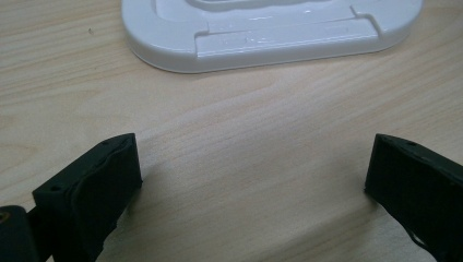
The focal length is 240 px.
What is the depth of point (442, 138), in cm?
10.6
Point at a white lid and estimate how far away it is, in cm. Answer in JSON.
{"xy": [191, 35], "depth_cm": 11.7}
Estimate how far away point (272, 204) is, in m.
0.09
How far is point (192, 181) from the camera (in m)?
0.10
